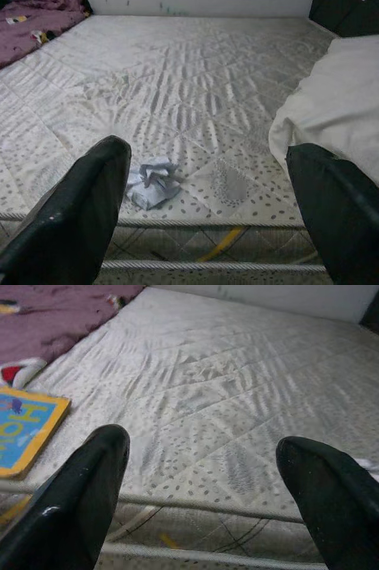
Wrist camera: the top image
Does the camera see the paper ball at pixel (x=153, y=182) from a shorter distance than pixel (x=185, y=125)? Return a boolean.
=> true
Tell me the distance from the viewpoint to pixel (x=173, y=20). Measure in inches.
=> about 50.9 in
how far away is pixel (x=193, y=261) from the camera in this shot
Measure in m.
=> about 0.355 m
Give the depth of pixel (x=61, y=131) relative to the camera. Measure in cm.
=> about 51.5 cm
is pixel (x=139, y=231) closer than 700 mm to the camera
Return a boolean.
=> true
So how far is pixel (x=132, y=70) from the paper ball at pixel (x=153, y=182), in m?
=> about 0.510 m
